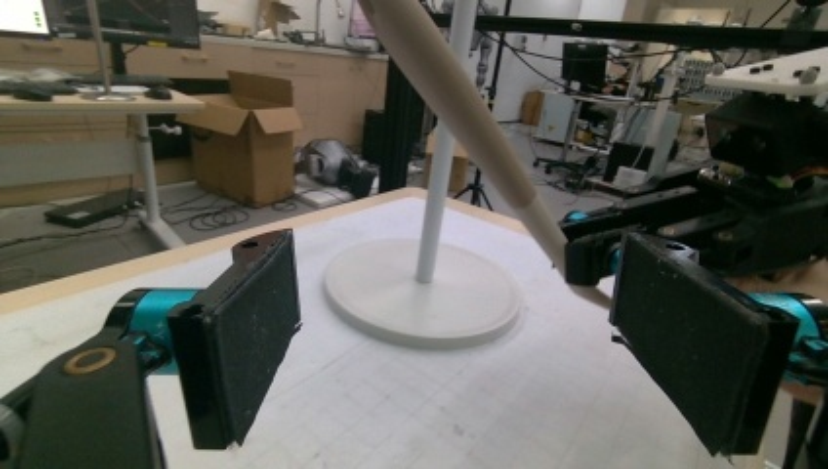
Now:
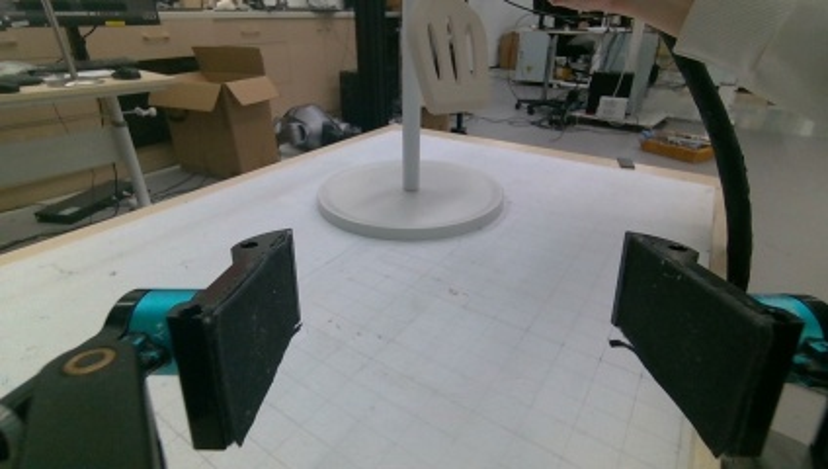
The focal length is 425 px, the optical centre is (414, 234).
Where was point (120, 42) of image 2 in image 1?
[159, 60]
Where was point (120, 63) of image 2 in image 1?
[154, 81]
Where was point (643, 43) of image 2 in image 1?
[666, 120]
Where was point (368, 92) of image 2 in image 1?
[391, 140]
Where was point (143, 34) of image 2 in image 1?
[183, 54]
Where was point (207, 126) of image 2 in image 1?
[229, 148]
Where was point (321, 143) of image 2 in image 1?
[337, 179]
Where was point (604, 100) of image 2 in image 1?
[622, 170]
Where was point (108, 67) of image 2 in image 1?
[142, 84]
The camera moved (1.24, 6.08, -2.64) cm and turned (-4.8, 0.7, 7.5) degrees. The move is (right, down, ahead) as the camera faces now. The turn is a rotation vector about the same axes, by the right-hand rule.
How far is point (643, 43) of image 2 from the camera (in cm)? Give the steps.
Match in image 1: (666, 120)
Lens distortion: small
Corrected for the turn = (666, 120) rotated by (4.8, -0.7, -7.5) degrees = (647, 49)
Disparity in y = 49 - 43 = 6 px, too small to triangulate
Estimated depth ≈ 314.4 cm
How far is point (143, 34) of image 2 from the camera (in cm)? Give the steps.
Match in image 1: (183, 54)
Lens distortion: small
Corrected for the turn = (183, 54) rotated by (4.8, -0.7, -7.5) degrees = (142, 43)
Disparity in y = 43 - 34 = 9 px, too small to triangulate
Estimated depth ≈ 219.4 cm
